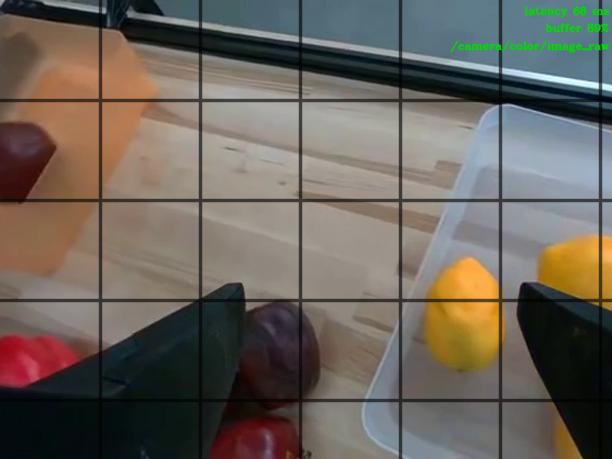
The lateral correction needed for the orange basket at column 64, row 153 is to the left.
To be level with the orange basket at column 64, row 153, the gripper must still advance 27 cm.
